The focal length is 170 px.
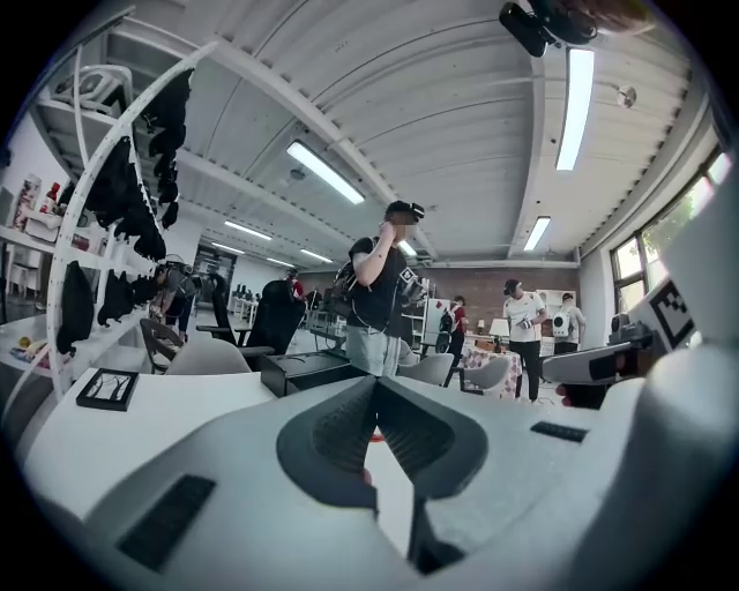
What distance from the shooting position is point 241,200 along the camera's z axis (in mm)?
2799

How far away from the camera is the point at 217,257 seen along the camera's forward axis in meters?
3.927

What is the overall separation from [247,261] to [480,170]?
545.5cm

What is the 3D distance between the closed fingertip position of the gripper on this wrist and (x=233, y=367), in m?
0.795

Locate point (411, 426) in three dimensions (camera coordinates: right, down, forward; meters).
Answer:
(0.019, 0.063, 0.068)

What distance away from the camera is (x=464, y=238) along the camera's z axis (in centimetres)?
360.5

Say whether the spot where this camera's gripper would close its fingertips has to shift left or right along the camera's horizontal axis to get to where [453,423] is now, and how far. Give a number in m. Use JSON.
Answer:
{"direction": "right", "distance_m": 0.022}

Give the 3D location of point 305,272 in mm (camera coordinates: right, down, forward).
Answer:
(-2072, -590, 5235)

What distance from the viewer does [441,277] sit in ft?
15.136

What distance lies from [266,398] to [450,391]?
452mm

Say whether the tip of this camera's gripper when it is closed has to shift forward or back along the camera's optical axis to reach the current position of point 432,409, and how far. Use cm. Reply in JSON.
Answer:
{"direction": "back", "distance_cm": 4.9}

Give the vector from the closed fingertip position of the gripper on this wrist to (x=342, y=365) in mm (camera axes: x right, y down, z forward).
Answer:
(-100, 179, 410)

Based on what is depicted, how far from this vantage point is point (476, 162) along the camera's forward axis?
163.0 centimetres

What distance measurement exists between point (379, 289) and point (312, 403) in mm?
860

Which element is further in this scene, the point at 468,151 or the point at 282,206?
the point at 282,206

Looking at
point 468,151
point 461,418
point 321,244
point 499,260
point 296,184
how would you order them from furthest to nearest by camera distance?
point 321,244, point 499,260, point 296,184, point 468,151, point 461,418

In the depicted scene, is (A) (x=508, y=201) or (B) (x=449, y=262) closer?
(A) (x=508, y=201)

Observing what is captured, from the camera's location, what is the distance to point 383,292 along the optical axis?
924mm

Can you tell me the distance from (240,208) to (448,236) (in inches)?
184.46

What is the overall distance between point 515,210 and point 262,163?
403.5 cm

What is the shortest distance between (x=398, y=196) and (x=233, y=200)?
10.787 ft

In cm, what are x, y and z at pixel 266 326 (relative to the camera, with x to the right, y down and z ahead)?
(-76.1, 24.9, 113.3)

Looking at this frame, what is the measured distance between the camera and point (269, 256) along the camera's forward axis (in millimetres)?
4412

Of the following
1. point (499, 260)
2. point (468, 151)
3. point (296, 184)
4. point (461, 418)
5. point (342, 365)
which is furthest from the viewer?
point (499, 260)

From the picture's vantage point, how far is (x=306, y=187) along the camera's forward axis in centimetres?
255.2

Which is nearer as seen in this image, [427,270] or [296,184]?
[296,184]

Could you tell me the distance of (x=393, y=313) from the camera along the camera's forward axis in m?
0.945
